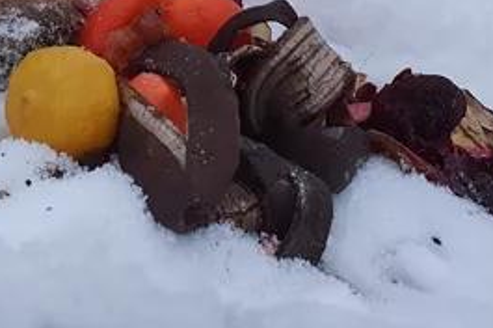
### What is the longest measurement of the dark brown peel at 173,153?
109mm

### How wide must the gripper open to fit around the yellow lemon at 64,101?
60mm

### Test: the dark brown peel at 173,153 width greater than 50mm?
Yep

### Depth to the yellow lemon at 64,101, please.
842mm

